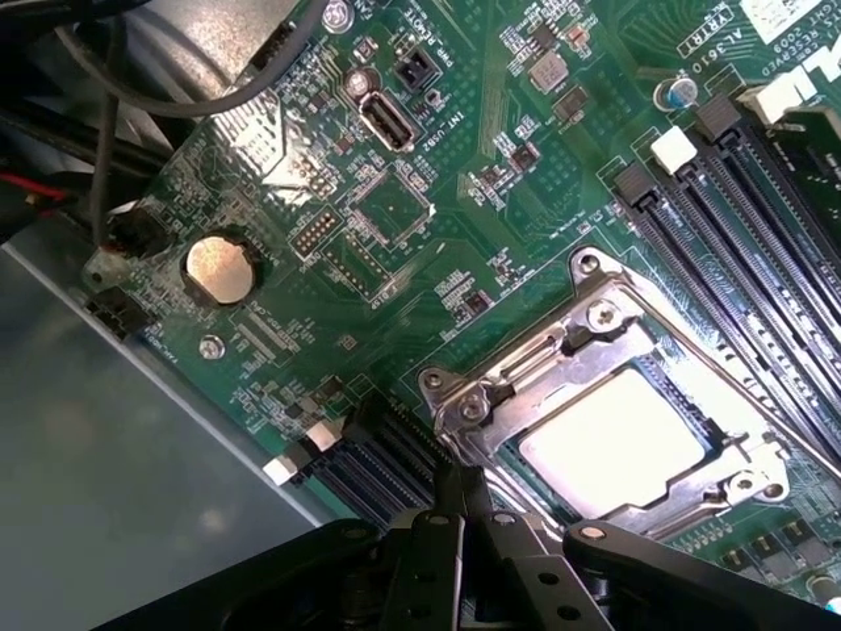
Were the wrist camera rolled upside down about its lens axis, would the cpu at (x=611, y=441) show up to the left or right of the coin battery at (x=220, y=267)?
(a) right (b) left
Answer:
(b)
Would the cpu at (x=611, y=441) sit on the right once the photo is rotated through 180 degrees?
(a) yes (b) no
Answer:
(b)
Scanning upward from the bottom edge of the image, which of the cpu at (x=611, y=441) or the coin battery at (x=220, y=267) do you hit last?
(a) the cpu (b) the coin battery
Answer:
(b)
